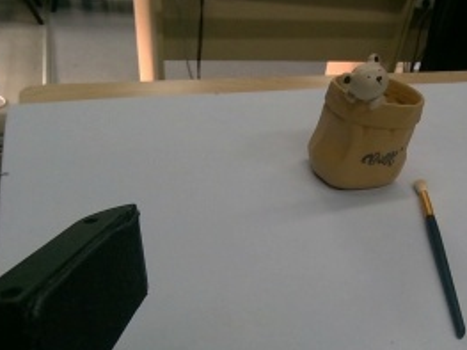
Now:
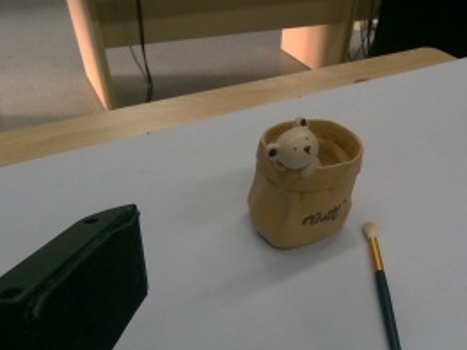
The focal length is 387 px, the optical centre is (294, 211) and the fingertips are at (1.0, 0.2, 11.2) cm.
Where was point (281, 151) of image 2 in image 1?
[355, 79]
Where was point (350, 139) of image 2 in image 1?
[412, 94]
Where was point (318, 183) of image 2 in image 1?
[382, 121]
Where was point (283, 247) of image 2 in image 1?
[339, 187]
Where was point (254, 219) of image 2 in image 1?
[313, 161]
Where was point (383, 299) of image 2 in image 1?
[434, 237]
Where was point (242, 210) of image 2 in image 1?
[301, 157]
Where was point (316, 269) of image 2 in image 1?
[369, 208]
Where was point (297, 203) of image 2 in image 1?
[360, 137]
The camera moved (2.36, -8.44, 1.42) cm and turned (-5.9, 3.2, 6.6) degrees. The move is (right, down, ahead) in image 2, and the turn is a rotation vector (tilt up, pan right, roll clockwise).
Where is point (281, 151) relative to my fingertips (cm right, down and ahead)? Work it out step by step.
In image 1: (355, 79)
Lens distortion: small
Corrected for the turn = (355, 79) rotated by (5.9, -3.2, -6.6) degrees = (317, 29)
Disparity in y = 29 - 151 = -122 px
Pixels from centre = 29 - 211 = -182 px
Depth = (focal length * move down - pixels from centre * move ahead) / disparity = (387 * (-8.44) - (-182) * 1.42) / (-122) = (-3266.28 - (-258.44)) / (-122) = -3007.84 / (-122) = 24.7 cm
Right of the camera = (x - centre x) * depth / focal length = (281 - 294) * 24.7 / 387 = -0.8 cm
Down from the camera = (y - centre y) * depth / focal length = (151 - 211) * 24.7 / 387 = -3.8 cm
From the fingertips = (right, down, depth) - fingertips = (-0.8, -3.8, 24.7) - (1.0, 0.2, 11.2) = (-1.8, -4.0, 13.5) cm
Would the fingertips close on that exact spot? no
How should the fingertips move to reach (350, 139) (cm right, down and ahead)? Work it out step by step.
In image 1: (412, 94)
Lens distortion: small
Corrected for the turn = (412, 94) rotated by (5.9, -3.2, -6.6) degrees = (376, 39)
Disparity in y = 39 - 139 = -100 px
Pixels from centre = 39 - 211 = -172 px
Depth = (focal length * move down - pixels from centre * move ahead) / disparity = (387 * (-8.44) - (-172) * 1.42) / (-100) = (-3266.28 - (-244.24)) / (-100) = -3022.04 / (-100) = 30.2 cm
Right of the camera = (x - centre x) * depth / focal length = (350 - 294) * 30.2 / 387 = 4.4 cm
Down from the camera = (y - centre y) * depth / focal length = (139 - 211) * 30.2 / 387 = -5.6 cm
From the fingertips = (right, down, depth) - fingertips = (4.4, -5.6, 30.2) - (1.0, 0.2, 11.2) = (3.4, -5.8, 19.0) cm
Would the fingertips close on that exact spot? no
